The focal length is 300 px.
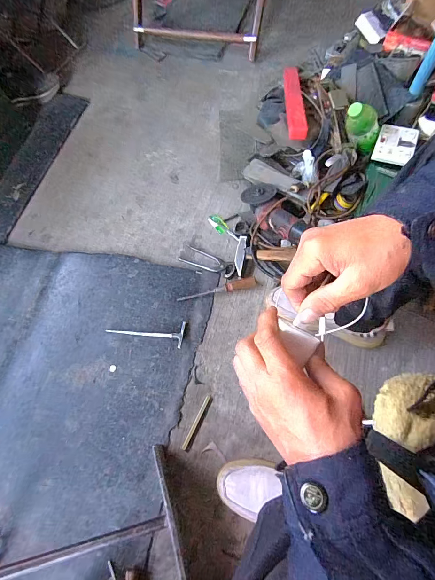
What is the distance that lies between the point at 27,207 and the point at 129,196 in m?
0.299

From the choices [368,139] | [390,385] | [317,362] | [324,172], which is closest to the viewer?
[317,362]

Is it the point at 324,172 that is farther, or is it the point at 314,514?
the point at 324,172

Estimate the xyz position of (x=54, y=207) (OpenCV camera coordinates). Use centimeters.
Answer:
(-47.8, -24.1, 87.7)

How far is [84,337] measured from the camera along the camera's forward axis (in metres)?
0.703

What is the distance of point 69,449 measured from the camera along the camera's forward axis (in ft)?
1.990

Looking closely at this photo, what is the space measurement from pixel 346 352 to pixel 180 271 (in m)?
0.441

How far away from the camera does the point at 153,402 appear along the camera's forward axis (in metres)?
0.643

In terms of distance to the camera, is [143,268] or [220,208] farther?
[220,208]

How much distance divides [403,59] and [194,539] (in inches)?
47.39

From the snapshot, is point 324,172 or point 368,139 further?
point 324,172

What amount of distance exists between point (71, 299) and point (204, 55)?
3.396 feet

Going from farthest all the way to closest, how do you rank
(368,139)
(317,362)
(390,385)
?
(368,139) > (390,385) > (317,362)

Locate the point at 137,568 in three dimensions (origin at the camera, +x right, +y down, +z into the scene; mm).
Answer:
(-138, 485, 519)

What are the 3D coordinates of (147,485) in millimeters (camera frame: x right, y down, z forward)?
(-136, 378, 578)

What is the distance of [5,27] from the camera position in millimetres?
987

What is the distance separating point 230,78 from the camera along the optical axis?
1.085 m

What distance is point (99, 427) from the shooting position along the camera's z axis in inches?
24.52

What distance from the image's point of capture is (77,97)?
3.388 ft

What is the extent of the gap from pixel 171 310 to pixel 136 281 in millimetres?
125

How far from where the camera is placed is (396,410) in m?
0.404

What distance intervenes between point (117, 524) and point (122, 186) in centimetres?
84.0

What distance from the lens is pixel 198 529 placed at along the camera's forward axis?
1.739 ft
